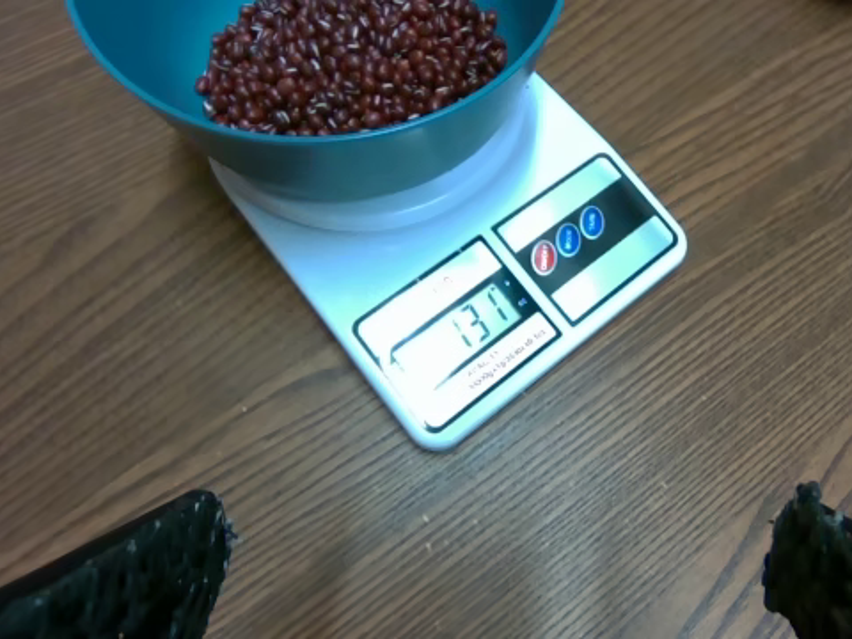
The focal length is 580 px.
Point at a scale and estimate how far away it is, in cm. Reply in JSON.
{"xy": [465, 274], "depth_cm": 24.3}
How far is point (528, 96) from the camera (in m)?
0.27
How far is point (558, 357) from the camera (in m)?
0.24
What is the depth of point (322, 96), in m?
0.23
